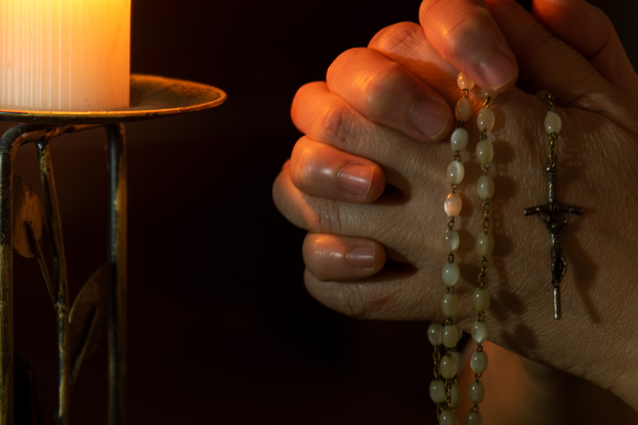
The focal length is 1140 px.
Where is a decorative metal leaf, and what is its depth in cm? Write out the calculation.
Pixel: (88, 315)
Edges: (72, 380), (103, 263)
Size in pixels = √((103 - 72)² + (380 - 263)²) = 121 px
True size ≈ 3.7 cm
Depth = focal length · true size / size in pixels = 1140 · 3.7 / 121 = 34.9 cm
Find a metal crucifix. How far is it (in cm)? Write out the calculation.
Pixel: (555, 232)
Edges: (552, 155), (558, 319)
Size in pixels = √((558 - 552)² + (319 - 155)²) = 164 px
True size ≈ 4.6 cm
Depth = focal length · true size / size in pixels = 1140 · 4.6 / 164 = 32.0 cm
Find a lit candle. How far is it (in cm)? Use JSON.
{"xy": [61, 18], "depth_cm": 29.3}
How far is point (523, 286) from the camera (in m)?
0.335
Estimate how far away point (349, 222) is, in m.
0.348
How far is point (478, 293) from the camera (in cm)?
33.2
